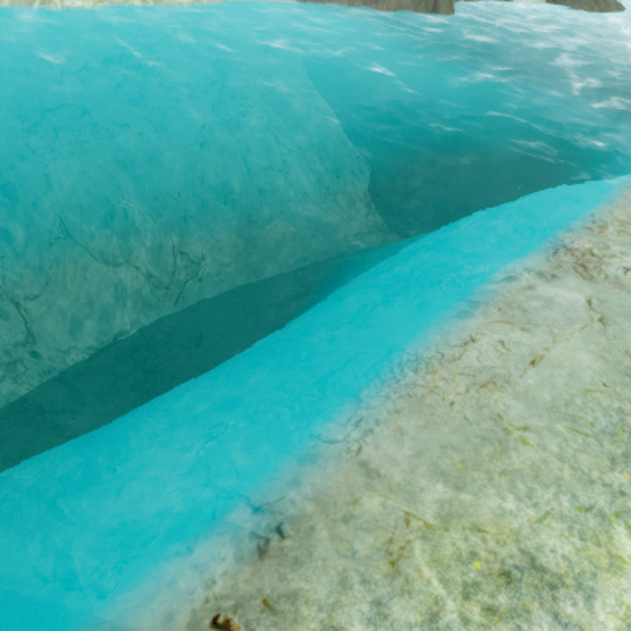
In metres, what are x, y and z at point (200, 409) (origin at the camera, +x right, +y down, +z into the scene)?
(-1.35, 1.11, 6.30)

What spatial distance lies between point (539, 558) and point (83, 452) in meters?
4.96

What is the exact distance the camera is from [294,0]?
16.3 metres

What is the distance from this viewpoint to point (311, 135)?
15654 mm

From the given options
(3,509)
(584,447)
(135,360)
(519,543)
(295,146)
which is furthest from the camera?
(295,146)

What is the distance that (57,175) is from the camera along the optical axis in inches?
493

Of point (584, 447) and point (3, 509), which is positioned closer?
point (584, 447)

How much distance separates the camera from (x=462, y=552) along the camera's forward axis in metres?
4.07

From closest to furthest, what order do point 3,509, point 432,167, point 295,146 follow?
1. point 3,509
2. point 295,146
3. point 432,167

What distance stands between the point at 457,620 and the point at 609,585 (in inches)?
52.4

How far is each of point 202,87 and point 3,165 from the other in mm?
5273

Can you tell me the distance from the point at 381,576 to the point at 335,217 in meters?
12.7

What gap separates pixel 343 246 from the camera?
47.6 ft

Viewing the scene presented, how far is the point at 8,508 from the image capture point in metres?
5.76

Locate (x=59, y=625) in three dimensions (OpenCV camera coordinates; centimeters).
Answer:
(-192, 234, 420)

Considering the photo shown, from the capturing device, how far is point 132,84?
13493 mm

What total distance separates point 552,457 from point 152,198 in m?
11.7

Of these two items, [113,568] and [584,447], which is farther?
[584,447]

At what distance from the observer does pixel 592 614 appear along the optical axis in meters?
3.79

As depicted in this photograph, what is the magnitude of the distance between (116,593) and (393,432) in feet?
8.81

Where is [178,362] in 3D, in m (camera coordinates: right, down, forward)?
(-3.53, 1.18, 13.75)

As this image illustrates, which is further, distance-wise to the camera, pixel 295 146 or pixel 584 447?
pixel 295 146

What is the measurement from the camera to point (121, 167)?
13127 mm
